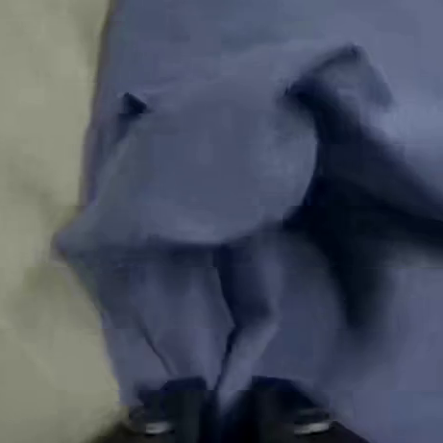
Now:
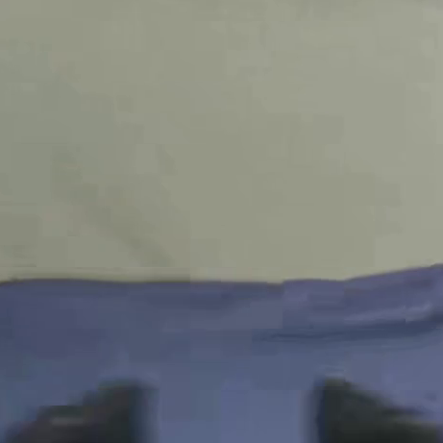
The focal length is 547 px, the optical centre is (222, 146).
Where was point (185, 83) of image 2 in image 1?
out of view
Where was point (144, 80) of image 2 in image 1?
out of view
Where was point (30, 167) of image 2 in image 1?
out of view
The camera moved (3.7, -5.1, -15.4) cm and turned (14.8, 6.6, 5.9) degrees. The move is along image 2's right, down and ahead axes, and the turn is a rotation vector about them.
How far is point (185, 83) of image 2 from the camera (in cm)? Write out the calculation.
Same point in image 1: out of view, so can't triangulate
Depth ≈ 48.5 cm
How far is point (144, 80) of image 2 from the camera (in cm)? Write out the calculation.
Same point in image 1: out of view, so can't triangulate
Depth ≈ 47.5 cm
